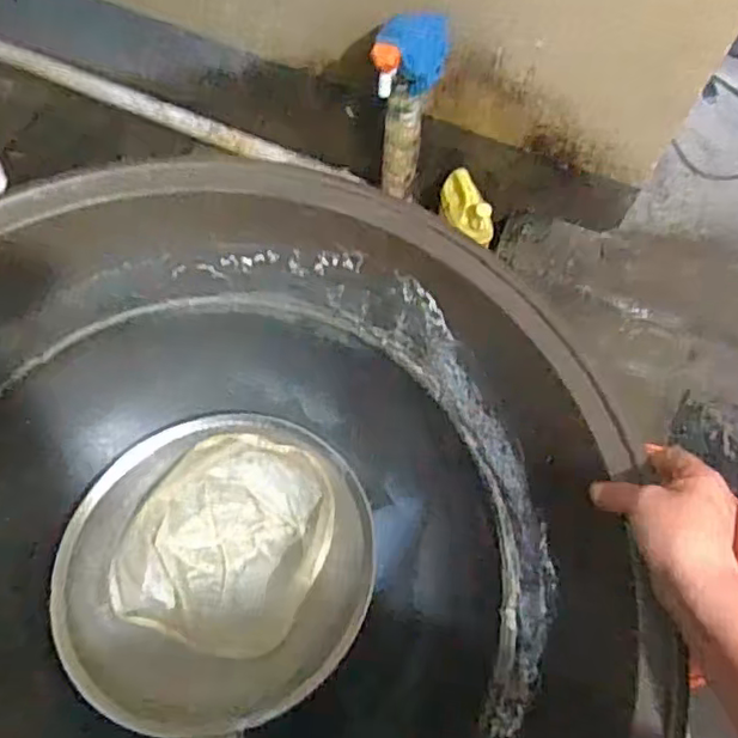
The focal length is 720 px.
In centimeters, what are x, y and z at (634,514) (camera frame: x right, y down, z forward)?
(17.4, 9.5, 47.8)

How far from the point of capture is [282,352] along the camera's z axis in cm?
69.8

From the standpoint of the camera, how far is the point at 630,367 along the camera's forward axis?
1.416 meters

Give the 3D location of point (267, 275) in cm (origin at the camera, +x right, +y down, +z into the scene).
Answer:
(-9.5, -8.8, 66.5)

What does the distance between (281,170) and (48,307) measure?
237 millimetres

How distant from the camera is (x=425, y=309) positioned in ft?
2.089

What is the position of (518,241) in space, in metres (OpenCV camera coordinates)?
(0.306, -0.264, 1.461)

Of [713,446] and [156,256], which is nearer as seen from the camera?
[156,256]

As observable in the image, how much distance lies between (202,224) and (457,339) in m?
0.250

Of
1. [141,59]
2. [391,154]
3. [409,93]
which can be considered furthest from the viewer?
[141,59]

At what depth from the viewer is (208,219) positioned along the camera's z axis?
2.094 ft

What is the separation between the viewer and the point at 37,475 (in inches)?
25.90

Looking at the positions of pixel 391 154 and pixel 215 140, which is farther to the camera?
pixel 215 140

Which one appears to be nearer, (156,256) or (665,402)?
(156,256)

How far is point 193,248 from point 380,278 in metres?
0.173

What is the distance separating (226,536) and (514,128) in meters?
0.922

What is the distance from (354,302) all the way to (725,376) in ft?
3.217

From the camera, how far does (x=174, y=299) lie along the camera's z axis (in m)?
0.667

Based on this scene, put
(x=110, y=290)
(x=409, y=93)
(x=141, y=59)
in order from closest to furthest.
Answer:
(x=110, y=290) < (x=409, y=93) < (x=141, y=59)

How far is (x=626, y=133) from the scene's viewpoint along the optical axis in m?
1.170

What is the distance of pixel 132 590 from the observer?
25.43 inches

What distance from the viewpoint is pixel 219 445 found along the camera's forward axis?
2.242 ft

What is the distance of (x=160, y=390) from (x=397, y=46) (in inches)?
25.12
